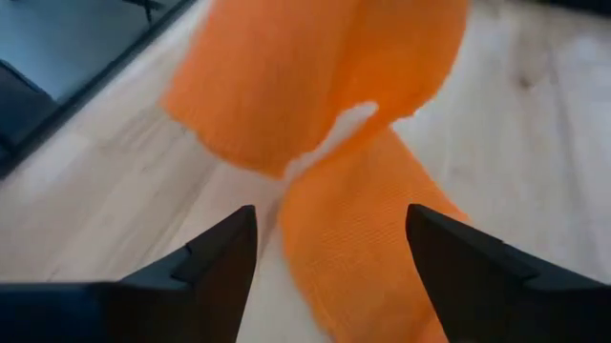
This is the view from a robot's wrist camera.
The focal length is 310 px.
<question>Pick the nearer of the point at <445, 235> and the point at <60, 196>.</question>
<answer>point at <445, 235></answer>
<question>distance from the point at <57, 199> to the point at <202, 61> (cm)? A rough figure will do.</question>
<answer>12</answer>
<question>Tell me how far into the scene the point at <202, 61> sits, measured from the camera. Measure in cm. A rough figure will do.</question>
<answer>11</answer>
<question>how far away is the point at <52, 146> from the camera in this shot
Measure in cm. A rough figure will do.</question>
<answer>17</answer>
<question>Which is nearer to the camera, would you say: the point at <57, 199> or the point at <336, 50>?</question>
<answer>point at <336, 50></answer>
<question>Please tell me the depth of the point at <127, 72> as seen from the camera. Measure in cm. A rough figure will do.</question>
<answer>21</answer>
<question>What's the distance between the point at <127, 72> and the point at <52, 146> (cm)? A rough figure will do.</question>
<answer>7</answer>
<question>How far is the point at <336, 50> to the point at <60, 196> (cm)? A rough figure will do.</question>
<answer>16</answer>
